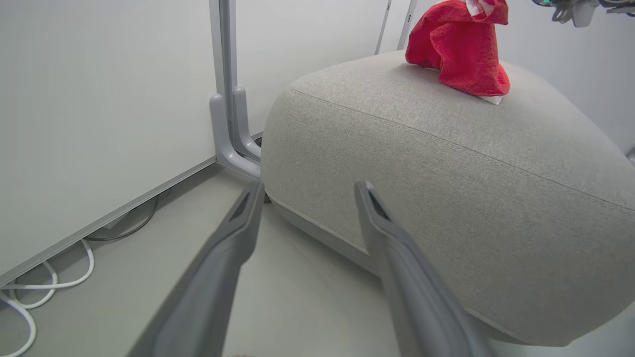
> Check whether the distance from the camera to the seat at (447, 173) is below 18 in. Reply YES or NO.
YES
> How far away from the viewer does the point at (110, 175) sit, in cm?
42.9
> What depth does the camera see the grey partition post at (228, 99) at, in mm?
620
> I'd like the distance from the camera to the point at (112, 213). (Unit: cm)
45.8
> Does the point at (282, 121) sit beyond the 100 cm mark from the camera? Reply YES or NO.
NO
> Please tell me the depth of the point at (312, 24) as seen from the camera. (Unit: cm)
77.6
